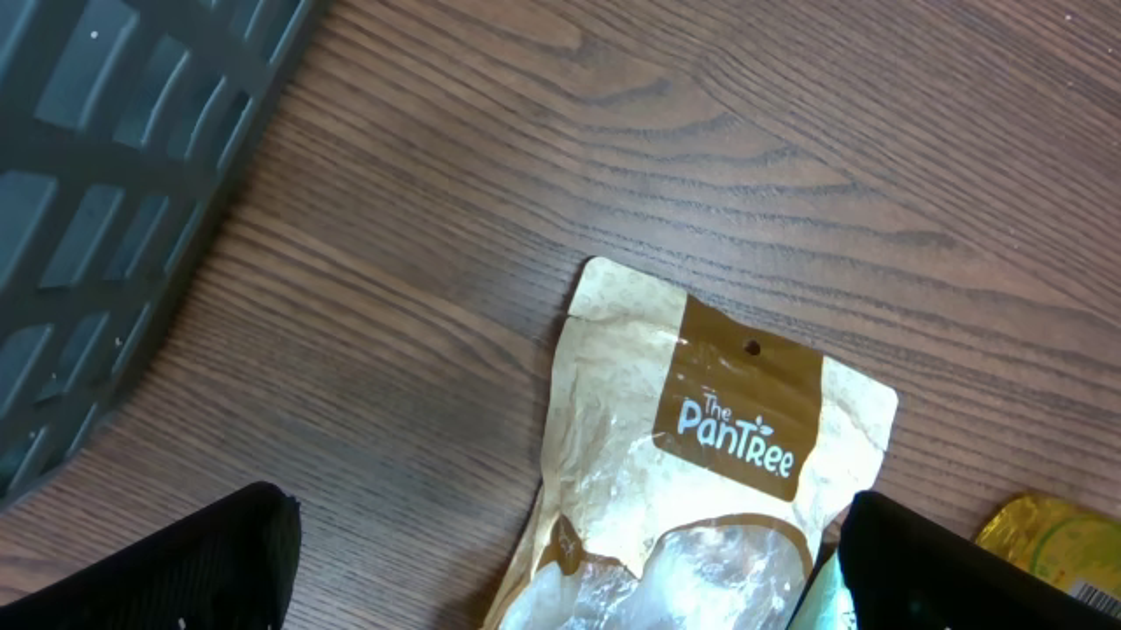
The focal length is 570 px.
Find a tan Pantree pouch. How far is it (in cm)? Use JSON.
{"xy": [719, 429], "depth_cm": 21.4}
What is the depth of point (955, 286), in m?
0.25
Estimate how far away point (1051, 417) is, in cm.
26.3
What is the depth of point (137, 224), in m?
0.17
